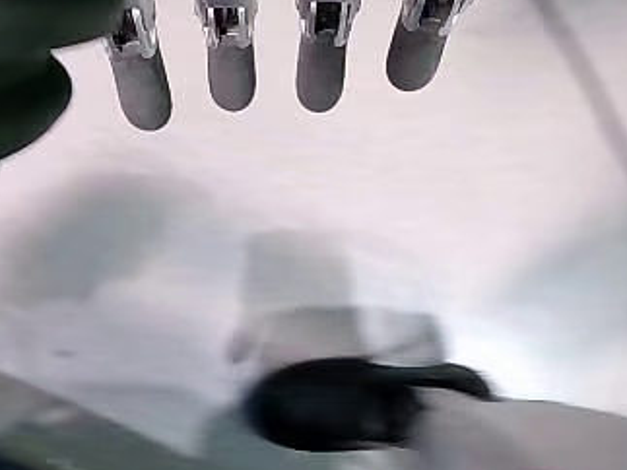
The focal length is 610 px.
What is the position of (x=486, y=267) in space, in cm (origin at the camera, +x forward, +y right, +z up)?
(54.5, 14.8, -2.8)

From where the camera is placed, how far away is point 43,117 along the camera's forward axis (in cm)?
5.9

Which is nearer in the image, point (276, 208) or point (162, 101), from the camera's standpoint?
point (162, 101)

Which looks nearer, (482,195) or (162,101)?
(162,101)

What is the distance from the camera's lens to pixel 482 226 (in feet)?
1.806

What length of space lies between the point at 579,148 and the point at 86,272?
0.452 m

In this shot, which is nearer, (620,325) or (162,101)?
(162,101)

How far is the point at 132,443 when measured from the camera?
0.527m

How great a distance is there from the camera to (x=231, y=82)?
175mm

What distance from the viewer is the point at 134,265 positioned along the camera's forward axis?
561mm

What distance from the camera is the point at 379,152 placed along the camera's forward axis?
0.572m

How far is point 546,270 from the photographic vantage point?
0.538m

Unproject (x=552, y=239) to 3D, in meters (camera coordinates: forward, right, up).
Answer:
(0.542, 0.202, -0.004)

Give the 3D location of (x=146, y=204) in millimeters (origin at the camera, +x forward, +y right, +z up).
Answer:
(572, -159, 29)

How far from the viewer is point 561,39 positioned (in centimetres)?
56.8

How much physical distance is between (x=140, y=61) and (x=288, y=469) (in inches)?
17.12

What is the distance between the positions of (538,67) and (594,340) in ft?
0.791

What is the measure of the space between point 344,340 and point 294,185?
0.150 m

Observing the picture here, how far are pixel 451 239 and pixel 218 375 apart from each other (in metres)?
0.239

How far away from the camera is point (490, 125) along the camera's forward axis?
0.564 meters

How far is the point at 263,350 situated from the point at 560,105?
33.7cm
